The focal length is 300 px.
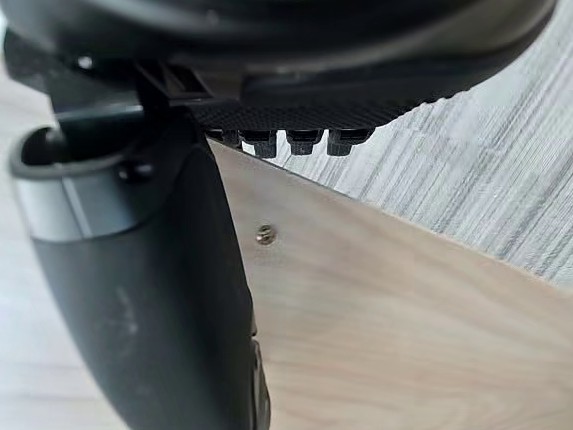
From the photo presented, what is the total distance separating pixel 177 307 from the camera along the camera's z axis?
0.06m

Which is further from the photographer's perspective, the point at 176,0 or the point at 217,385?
the point at 217,385

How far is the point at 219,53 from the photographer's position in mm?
47

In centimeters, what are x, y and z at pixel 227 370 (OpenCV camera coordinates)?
(-1.3, 3.6, 6.9)

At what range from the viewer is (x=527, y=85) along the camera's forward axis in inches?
25.51

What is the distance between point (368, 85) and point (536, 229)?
0.83 m

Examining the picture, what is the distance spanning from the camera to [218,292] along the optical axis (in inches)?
2.53

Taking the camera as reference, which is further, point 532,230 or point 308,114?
point 532,230

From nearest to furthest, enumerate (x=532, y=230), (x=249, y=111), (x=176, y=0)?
1. (x=176, y=0)
2. (x=249, y=111)
3. (x=532, y=230)

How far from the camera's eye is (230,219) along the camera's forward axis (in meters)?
0.07

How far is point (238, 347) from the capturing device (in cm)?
7.2

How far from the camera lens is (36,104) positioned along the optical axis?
0.284ft

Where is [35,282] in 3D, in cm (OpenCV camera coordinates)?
(-8.3, 2.2, 10.0)

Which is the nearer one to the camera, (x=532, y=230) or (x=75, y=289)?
(x=75, y=289)

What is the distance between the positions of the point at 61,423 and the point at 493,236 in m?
0.82

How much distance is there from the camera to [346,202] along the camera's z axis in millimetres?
129

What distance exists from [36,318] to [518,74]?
0.87 m

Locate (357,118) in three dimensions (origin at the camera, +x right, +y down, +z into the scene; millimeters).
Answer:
(17, -23, 72)

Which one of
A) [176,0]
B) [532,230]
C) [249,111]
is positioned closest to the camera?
[176,0]

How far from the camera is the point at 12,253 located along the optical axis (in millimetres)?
96

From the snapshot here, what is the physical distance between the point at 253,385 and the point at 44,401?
0.303 feet

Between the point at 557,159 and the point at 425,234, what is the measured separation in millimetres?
745
